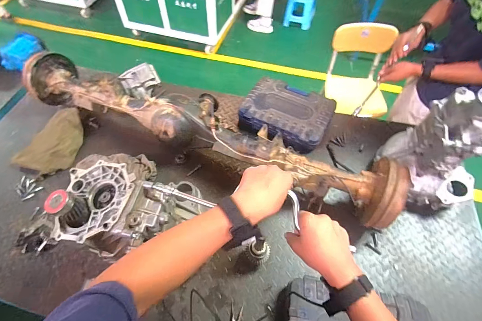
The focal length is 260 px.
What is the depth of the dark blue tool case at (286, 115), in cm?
113.0
